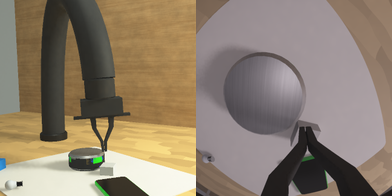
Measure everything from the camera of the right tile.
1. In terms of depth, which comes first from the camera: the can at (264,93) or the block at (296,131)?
the can
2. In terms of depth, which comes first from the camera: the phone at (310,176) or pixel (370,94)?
pixel (370,94)
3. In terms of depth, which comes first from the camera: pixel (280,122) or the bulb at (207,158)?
pixel (280,122)
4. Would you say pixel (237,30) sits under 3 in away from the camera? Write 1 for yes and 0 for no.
0
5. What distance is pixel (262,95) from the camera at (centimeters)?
roughly 9.6 cm
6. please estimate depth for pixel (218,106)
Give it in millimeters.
roughly 133 mm
